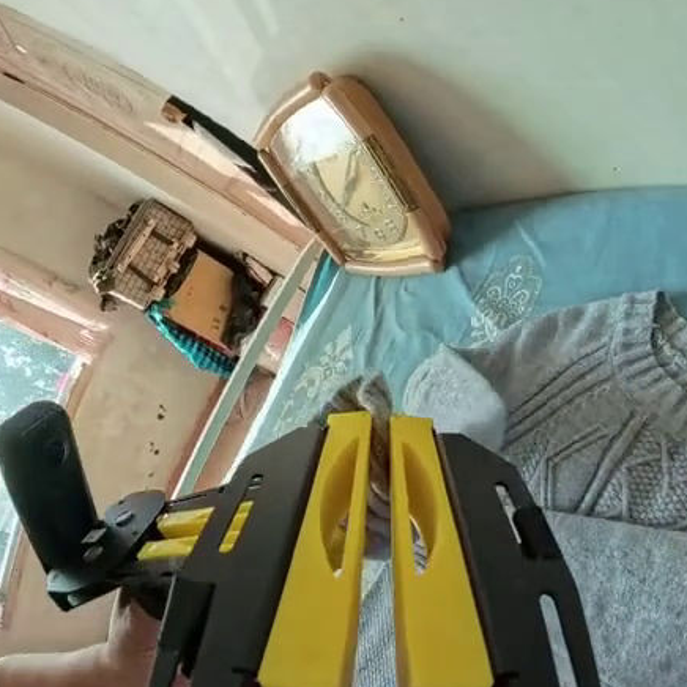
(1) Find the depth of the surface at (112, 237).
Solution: 269.4 cm or so.
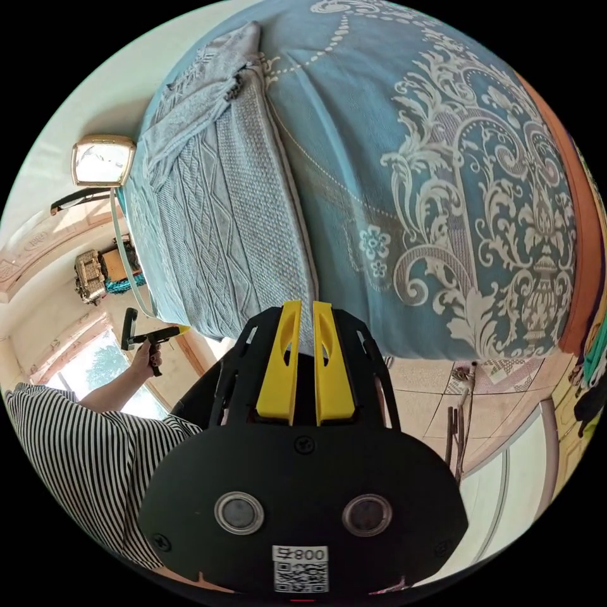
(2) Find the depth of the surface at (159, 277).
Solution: 74.4 cm or so.
